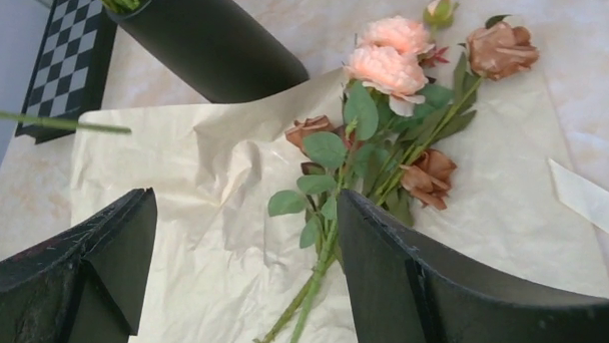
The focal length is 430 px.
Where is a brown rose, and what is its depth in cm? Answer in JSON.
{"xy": [503, 53], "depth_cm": 32.2}
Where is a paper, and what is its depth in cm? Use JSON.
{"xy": [208, 152], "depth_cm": 45.2}
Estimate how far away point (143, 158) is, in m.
0.492
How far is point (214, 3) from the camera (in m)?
0.353
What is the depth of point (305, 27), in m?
0.513
